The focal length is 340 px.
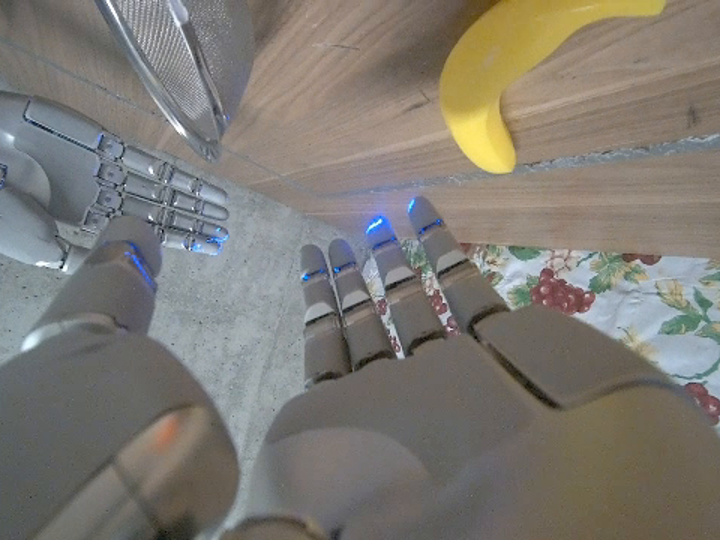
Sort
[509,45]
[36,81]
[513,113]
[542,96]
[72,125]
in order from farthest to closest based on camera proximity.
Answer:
[36,81], [72,125], [513,113], [542,96], [509,45]

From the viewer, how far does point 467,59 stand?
0.596 feet

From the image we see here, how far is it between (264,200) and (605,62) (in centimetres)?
74.6

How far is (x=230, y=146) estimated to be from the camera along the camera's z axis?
526mm

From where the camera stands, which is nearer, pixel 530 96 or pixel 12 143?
pixel 530 96

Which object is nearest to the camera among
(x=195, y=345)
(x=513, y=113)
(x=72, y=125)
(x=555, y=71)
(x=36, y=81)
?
(x=555, y=71)

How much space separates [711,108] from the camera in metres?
0.191

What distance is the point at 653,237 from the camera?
381 millimetres

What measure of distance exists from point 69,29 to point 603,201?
0.543 metres

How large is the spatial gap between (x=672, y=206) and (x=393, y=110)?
0.268 metres

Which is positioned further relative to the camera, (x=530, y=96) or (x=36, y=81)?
(x=36, y=81)

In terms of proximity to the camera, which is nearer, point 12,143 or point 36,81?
point 12,143

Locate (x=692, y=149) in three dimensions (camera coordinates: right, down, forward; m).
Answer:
(0.226, -0.075, 0.226)

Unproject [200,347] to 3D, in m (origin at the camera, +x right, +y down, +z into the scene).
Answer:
(-0.367, 0.164, 0.775)

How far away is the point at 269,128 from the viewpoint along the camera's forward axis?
41.1 cm

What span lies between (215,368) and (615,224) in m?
0.802

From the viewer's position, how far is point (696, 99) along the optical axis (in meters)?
0.188

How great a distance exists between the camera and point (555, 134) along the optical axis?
255 mm

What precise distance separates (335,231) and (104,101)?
55.3cm

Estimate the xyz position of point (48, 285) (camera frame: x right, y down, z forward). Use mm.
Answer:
(-561, 26, 616)

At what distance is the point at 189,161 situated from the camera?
701 mm

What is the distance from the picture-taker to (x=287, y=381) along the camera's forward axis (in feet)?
2.959

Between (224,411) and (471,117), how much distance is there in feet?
2.725
